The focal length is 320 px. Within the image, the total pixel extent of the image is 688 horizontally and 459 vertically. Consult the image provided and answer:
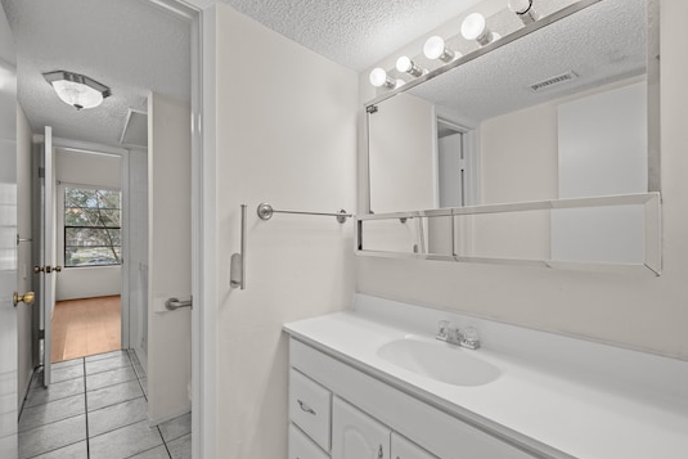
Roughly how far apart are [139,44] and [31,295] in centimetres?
126

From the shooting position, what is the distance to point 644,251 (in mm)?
889

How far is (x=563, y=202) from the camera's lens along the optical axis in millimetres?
1036

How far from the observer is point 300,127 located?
61.1 inches

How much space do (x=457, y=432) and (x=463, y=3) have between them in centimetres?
154

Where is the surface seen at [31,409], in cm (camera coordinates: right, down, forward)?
(-211, 121, 203)

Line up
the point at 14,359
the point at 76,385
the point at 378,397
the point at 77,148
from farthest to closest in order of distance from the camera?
1. the point at 77,148
2. the point at 76,385
3. the point at 14,359
4. the point at 378,397

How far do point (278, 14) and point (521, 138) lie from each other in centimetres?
111

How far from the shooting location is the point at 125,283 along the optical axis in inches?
122

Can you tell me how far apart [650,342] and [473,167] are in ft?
2.53

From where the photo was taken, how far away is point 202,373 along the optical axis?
1240 millimetres

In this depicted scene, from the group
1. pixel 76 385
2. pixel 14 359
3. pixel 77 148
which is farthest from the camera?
pixel 77 148

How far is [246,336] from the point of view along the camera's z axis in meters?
1.35

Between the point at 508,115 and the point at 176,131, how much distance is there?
203cm

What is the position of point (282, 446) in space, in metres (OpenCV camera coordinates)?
(-0.29, 1.02, 1.45)

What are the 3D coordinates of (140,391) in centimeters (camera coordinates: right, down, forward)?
(-157, 125, 236)

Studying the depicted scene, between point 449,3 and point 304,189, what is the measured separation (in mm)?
981

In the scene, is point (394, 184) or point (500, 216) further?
point (394, 184)

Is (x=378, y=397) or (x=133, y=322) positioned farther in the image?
(x=133, y=322)

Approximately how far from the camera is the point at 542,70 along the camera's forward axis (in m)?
1.14

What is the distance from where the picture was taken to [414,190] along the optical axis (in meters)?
1.53

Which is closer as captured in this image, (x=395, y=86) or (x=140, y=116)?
(x=395, y=86)

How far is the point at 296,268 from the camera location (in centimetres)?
153
